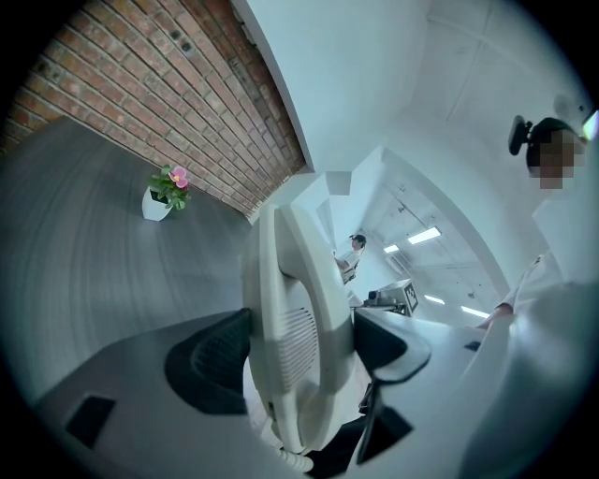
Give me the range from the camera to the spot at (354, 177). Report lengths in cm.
Close to 111.6 cm.
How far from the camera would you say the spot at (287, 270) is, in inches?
The depth is 3.4 in.
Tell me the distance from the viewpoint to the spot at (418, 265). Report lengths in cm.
Around 412.1 cm.
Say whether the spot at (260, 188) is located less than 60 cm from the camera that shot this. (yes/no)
no
